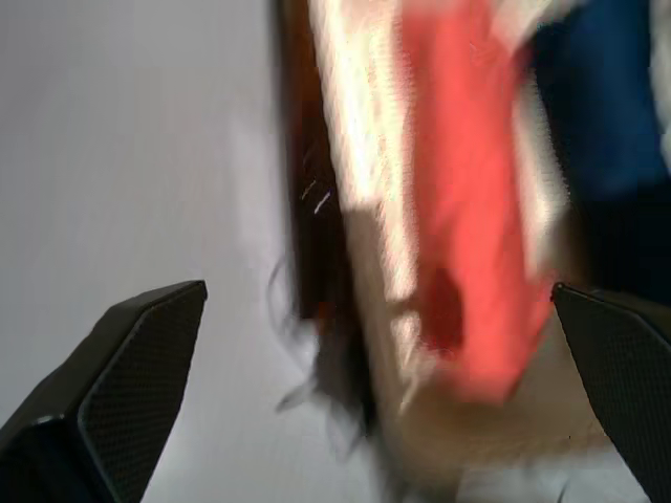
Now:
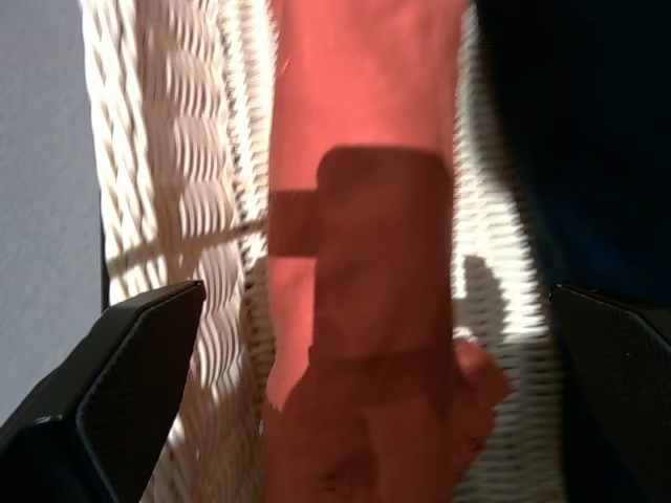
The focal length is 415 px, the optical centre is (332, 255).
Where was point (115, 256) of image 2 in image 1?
[371, 193]
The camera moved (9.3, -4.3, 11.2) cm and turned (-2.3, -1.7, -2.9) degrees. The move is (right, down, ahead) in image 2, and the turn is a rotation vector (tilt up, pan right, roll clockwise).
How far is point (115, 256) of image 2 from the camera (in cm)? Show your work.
Match in image 1: (371, 193)
Lens distortion: small
Corrected for the turn = (371, 193) rotated by (2.3, 1.7, 2.9) degrees = (387, 178)
Shift in x = 387 - 115 = 272 px
Pixels from centre = 387 - 332 = 55 px
Depth = (focal length * move right - pixels from centre * move ahead) / shift = (415 * 9.3 - 55 * 11.2) / 272 = (3859.5 - 616) / 272 = 3243.5 / 272 = 11.9 cm
